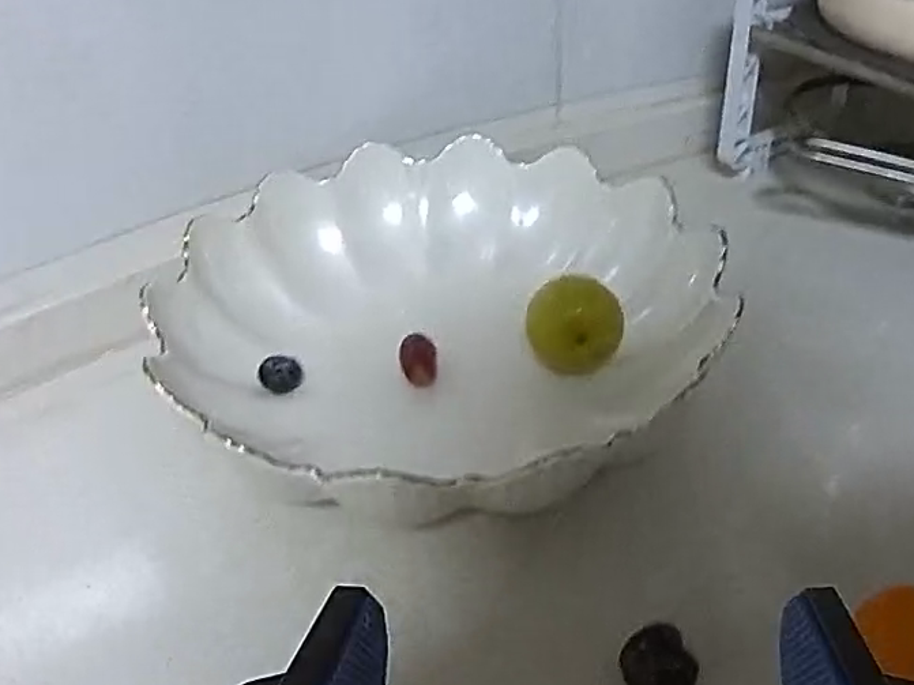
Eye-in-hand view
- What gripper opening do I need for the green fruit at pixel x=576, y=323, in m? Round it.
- Around 0.05 metres
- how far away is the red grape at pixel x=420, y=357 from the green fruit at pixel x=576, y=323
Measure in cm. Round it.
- Around 8 centimetres
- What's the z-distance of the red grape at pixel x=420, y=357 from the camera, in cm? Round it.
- Around 41 centimetres
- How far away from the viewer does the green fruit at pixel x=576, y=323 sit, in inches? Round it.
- Around 16 inches
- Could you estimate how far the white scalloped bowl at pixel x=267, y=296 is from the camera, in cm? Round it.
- Around 44 centimetres
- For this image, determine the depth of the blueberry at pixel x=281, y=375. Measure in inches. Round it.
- Around 16 inches
